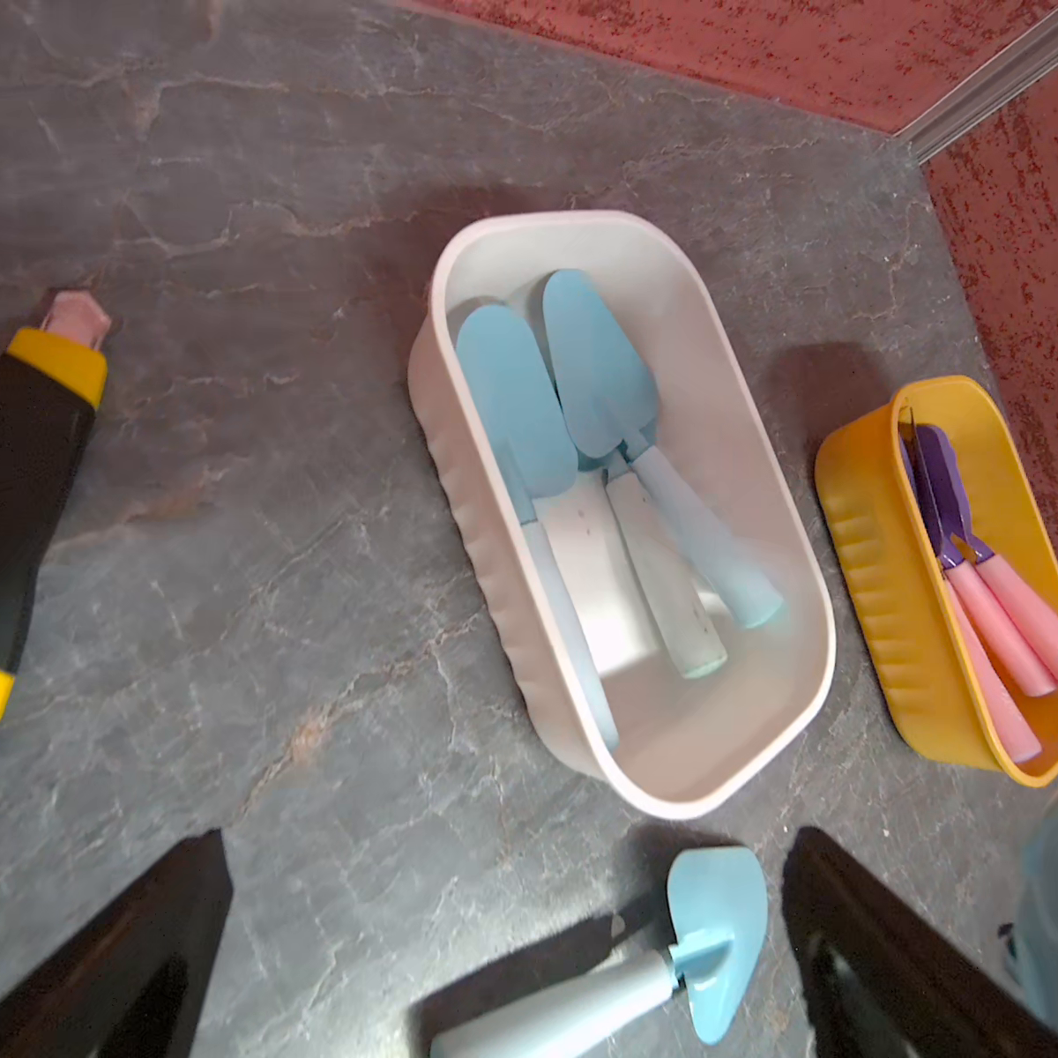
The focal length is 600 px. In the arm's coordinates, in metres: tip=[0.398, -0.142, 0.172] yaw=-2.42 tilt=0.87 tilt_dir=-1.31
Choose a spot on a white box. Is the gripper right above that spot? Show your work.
White box: at (458, 495)
Going straight down, the gripper lands at: (309, 774)
Error right in the image ≈ 0.050 m
Error up in the image ≈ 0.108 m
Image right, in the arm's axes = (cos(yaw), sin(yaw)) = (cos(-2.42), sin(-2.42)) = (-0.751, -0.661)
Image up, in the arm's axes = (-sin(yaw), cos(yaw)) = (0.661, -0.751)
Move = error right × image right + error up × image up = 0.050 × (-0.751, -0.661) + 0.108 × (0.661, -0.751) = (0.034, -0.114) m
Goal = tip + move = (0.398, -0.142) + (0.034, -0.114) = (0.432, -0.256) m
Distance to move = √(0.034² + (-0.114)²) = 0.119 m
Lined up (within 0.02 m)? 0.119 ≥ 0.02, so no
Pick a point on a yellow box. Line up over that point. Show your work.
Yellow box: at (861, 569)
Going straight down, the gripper lands at: (309, 774)
Error right in the image ≈ 0.344 m
Error up in the image ≈ 0.106 m
Image right, in the arm's axes = (cos(yaw), sin(yaw)) = (cos(-2.42), sin(-2.42)) = (-0.751, -0.661)
Image up, in the arm's axes = (-sin(yaw), cos(yaw)) = (0.661, -0.751)
Move = error right × image right + error up × image up = 0.344 × (-0.751, -0.661) + 0.106 × (0.661, -0.751) = (-0.188, -0.307) m
Goal = tip + move = (0.398, -0.142) + (-0.188, -0.307) = (0.210, -0.449) m
Distance to move = √((-0.188)² + (-0.307)²) = 0.360 m
Already lined up (within 0.02 m)? 0.360 ≥ 0.02, so no
